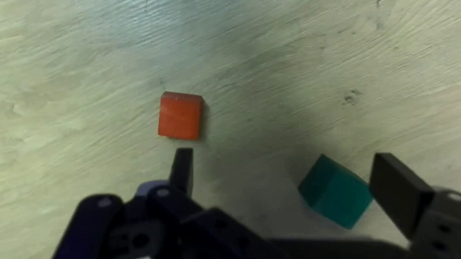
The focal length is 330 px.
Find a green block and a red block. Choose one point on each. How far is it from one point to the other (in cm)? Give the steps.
Green block: at (336, 191), depth ~ 33.0 cm
Red block: at (179, 116), depth ~ 32.3 cm
Difference across the image ~ 17.2 cm
Depth difference = 33.0 - 32.3 = 0.7 cm
Straight-line distance = sqrt(difference across the image**2 + depth difference**2) = sqrt(17.2**2 + 0.7**2) = 17.2 cm
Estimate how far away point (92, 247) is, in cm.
8.9
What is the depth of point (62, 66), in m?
0.336
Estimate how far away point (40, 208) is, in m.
0.371
